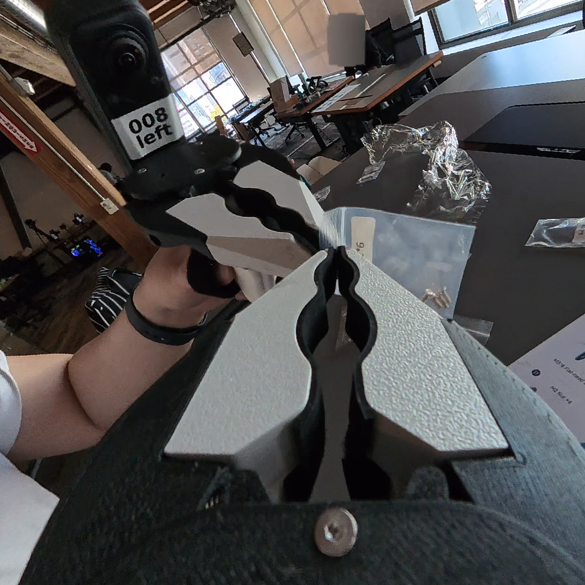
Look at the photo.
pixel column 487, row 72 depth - 190.0 cm
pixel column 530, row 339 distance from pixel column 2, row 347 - 431.6 cm
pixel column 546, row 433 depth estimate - 6.2 cm
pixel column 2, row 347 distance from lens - 360.1 cm
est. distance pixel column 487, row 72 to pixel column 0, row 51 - 502.3 cm
